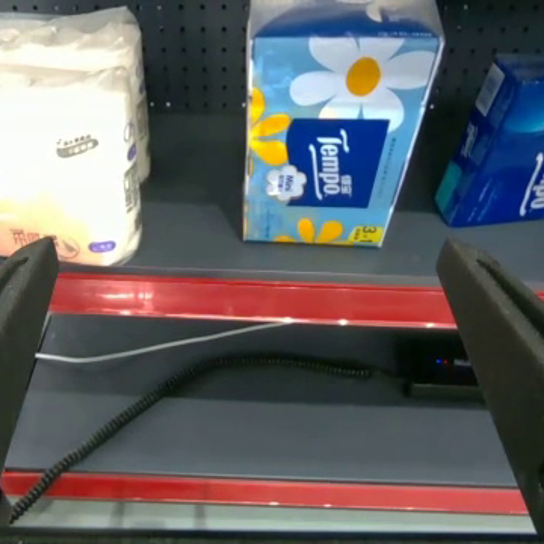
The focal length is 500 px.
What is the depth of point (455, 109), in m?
0.625
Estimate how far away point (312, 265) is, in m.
0.464
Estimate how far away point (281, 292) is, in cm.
45.2
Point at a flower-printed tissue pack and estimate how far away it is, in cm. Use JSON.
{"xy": [345, 53], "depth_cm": 35.0}
